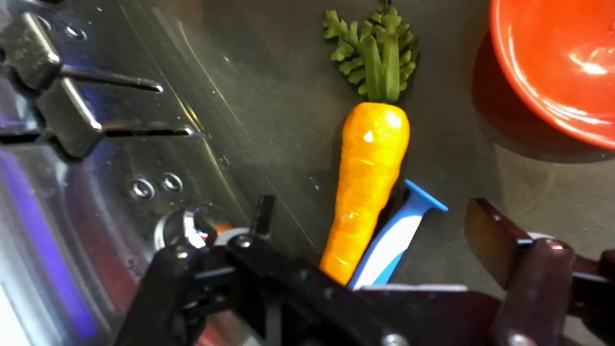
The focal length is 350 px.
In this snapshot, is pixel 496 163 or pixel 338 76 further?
pixel 338 76

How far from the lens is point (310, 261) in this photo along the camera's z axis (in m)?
0.26

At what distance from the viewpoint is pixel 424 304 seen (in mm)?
91

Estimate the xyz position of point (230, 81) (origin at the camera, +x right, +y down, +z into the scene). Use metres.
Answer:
(-0.059, -0.070, 0.267)

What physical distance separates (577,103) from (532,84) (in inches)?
1.04

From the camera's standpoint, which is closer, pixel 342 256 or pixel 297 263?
pixel 297 263

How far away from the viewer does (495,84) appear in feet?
0.71

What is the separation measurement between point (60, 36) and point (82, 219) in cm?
10.6

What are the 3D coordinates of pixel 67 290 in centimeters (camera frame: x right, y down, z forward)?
(-7.9, 3.8, 11.6)

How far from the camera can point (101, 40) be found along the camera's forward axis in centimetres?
20.5

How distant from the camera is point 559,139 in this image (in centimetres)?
20.8

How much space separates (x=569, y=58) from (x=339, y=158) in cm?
14.6

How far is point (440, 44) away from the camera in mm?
224

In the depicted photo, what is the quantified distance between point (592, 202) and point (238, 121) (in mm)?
234

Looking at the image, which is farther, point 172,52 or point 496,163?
point 172,52

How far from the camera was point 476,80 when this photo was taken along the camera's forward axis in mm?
219

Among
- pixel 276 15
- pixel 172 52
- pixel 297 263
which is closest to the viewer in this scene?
pixel 297 263

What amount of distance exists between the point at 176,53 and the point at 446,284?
0.857 feet

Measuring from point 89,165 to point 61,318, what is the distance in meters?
0.06

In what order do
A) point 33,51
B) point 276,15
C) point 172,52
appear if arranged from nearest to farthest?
point 33,51
point 276,15
point 172,52

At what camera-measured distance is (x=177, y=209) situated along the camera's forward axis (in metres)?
0.17

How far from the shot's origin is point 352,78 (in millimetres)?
237

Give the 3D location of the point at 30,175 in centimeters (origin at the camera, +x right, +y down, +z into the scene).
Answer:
(-10.0, 0.1, 12.7)
